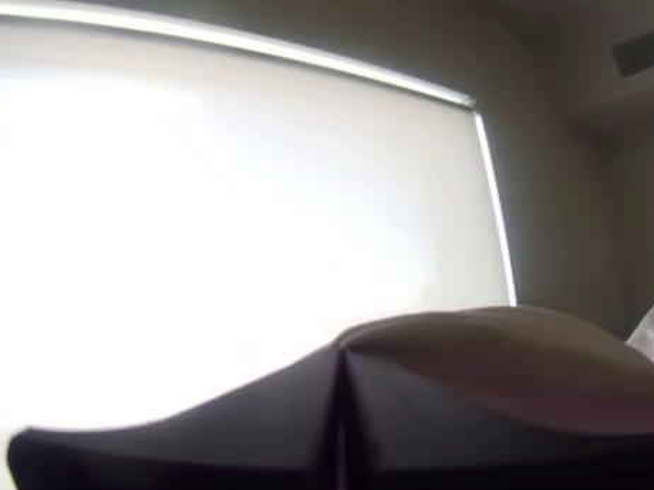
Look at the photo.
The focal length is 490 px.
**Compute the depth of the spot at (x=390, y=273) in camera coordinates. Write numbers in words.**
Three feet.

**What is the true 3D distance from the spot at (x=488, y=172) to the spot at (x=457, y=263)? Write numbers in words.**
One foot.

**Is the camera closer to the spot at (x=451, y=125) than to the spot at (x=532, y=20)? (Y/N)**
Y.

